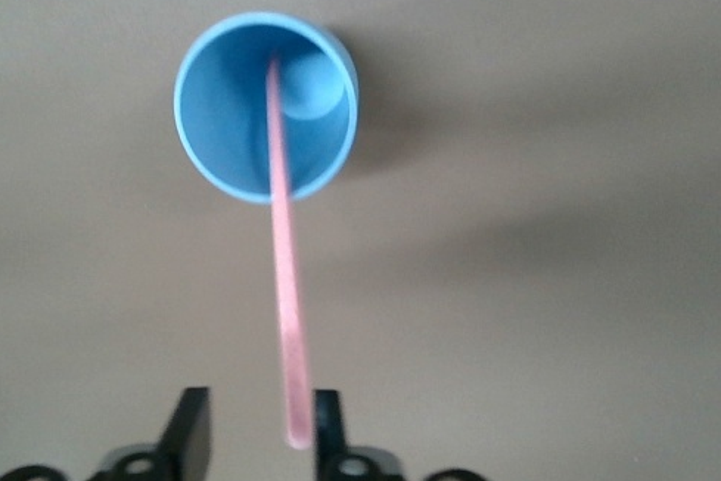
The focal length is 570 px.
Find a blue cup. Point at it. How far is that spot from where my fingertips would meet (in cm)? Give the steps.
Where the fingertips would meet: pixel (263, 424), depth ≈ 16.4 cm
Blue cup: pixel (220, 80), depth ≈ 27.5 cm
Forward = object depth - fingertip depth = 27.5 - 16.4 = 11.1 cm
Right of the fingertips ≈ -2.8 cm
Down from the fingertips ≈ -12.5 cm
Straight-line distance = sqrt(forward^2 + right^2 + down^2) = sqrt(11.1^2 + (-2.8)^2 + (-12.5)^2) = 16.9 cm
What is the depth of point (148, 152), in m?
0.367
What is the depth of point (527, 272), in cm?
35.5
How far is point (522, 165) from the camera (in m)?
0.332
